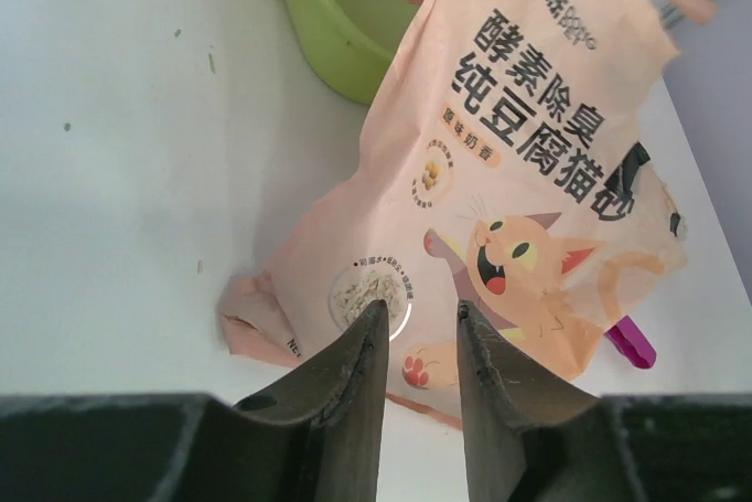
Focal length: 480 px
The arm's lateral step to align the jaws with the bag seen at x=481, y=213 is 3 cm to the right.
The z-distance from the camera to the bag is 28 cm.
